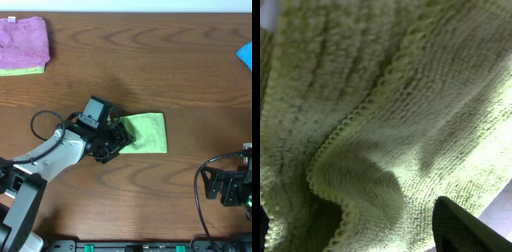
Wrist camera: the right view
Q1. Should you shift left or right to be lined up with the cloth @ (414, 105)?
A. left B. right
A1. B

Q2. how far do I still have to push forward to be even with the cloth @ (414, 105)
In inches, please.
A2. 0.4 in

